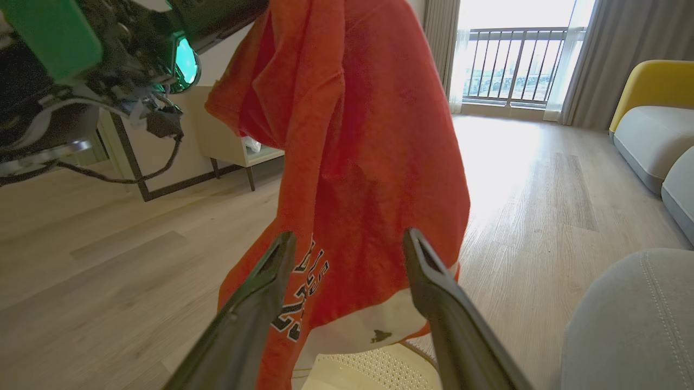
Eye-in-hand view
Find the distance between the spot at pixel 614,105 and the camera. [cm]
approx. 261.1 cm
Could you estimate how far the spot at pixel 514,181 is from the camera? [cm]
approx. 148.2 cm
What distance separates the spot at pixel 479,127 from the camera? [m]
approx. 2.722 m
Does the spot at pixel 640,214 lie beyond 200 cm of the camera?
no
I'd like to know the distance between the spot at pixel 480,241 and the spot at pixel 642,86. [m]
approx. 2.212 m
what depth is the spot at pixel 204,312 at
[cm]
approx. 71.7 cm
